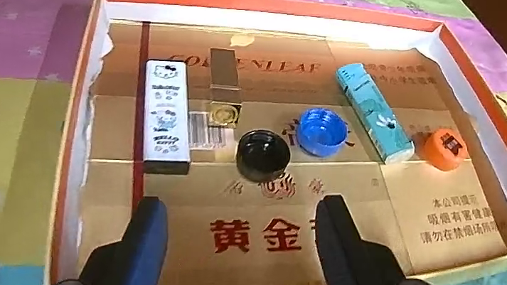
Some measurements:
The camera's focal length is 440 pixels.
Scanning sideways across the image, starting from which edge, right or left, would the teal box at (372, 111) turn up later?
Left
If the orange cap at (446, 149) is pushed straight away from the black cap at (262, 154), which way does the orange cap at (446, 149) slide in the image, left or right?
Right
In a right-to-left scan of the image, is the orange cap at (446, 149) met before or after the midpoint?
Before
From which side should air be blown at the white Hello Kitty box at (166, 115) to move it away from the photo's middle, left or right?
Right
